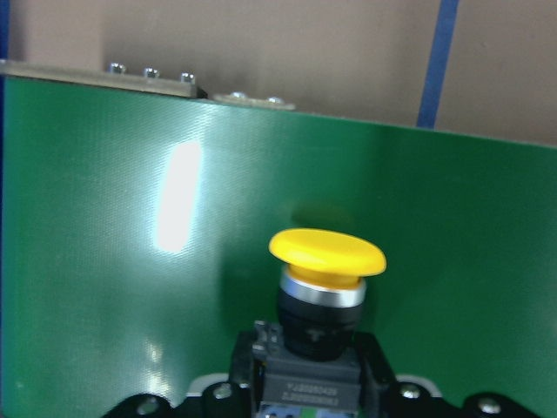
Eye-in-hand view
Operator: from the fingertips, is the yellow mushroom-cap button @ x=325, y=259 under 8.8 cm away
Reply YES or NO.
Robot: YES.
